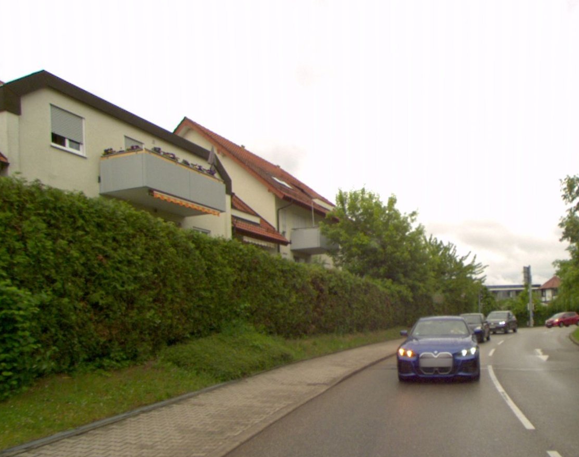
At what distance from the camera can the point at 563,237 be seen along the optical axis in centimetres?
2173

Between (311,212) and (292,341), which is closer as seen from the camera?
(292,341)

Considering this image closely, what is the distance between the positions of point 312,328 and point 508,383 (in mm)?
8870

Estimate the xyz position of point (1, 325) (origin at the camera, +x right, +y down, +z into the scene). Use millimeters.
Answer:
(-3718, 1369, 7263)

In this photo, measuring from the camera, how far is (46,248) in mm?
8591

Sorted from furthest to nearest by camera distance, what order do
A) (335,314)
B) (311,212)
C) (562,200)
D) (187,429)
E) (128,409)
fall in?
(311,212), (335,314), (562,200), (128,409), (187,429)

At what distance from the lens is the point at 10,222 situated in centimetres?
823

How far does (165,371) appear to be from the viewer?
1060 centimetres

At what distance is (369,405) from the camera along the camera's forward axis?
811 cm

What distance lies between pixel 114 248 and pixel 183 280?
7.03ft

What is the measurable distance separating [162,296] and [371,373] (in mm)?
5595

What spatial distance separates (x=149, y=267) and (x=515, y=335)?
2495 cm

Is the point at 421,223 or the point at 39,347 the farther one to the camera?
the point at 421,223

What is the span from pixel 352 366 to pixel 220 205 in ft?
32.4

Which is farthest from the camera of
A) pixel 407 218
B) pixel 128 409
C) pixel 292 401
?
pixel 407 218

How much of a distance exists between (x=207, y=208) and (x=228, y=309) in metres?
7.38

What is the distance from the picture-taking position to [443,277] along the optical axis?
1494 inches

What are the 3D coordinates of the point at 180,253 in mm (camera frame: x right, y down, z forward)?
(-2354, 638, 11813)

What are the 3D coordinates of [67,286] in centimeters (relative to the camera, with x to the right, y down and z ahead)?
(-347, 102, 870)

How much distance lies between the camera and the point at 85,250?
364 inches

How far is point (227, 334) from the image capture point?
13337 millimetres

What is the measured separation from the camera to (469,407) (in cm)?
742
